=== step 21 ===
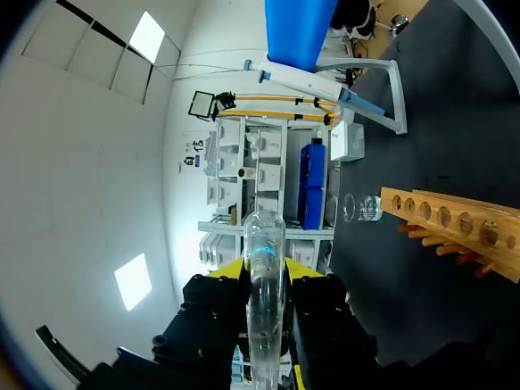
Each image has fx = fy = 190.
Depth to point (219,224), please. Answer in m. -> Approximately 1.94 m
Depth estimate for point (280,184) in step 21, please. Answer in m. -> Approximately 1.79 m
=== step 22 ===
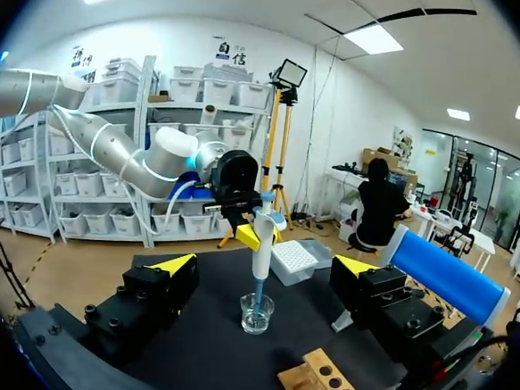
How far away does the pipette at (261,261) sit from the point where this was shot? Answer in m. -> Approximately 0.27 m
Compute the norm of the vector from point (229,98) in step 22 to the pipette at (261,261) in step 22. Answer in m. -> Approximately 1.59 m
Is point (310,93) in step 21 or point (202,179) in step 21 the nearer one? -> Point (310,93) in step 21
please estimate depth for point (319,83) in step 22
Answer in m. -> Approximately 2.24 m
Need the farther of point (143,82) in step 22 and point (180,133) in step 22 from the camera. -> Point (143,82) in step 22
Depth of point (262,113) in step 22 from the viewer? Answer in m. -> Approximately 1.61 m
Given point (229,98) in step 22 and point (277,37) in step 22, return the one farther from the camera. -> Point (277,37) in step 22
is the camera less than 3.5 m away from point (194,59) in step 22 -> Yes
